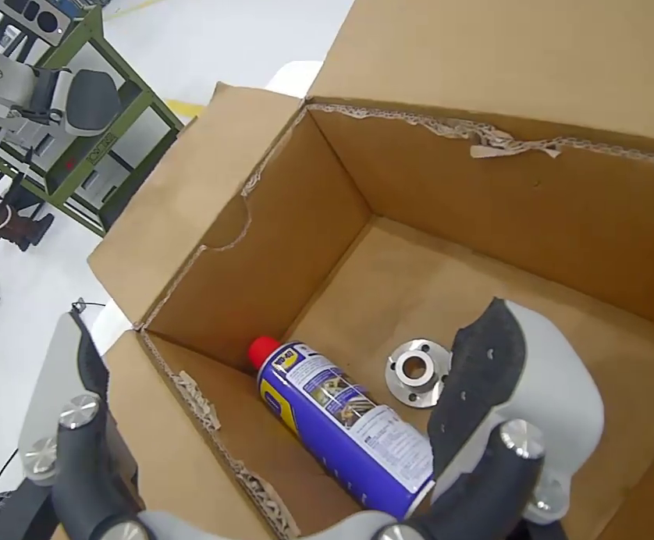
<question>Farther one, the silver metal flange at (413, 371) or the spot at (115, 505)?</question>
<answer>Probably the silver metal flange at (413, 371).</answer>
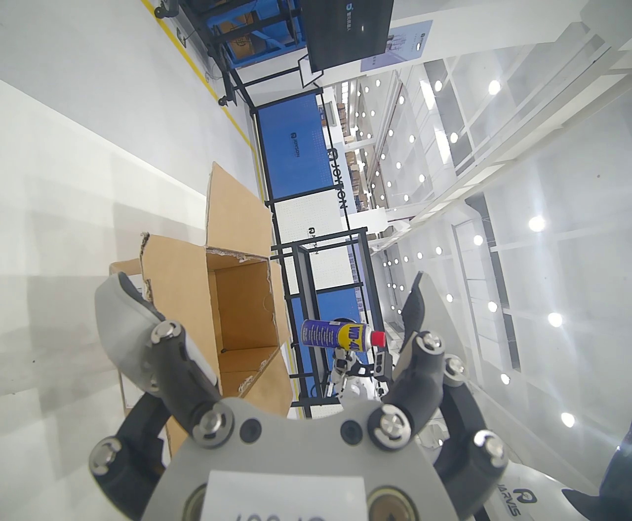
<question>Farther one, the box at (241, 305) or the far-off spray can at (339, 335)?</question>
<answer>Probably the box.</answer>
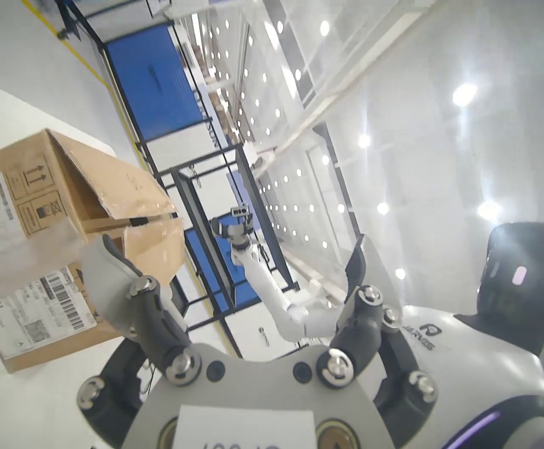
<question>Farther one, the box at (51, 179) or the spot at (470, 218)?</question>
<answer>Probably the spot at (470, 218).</answer>
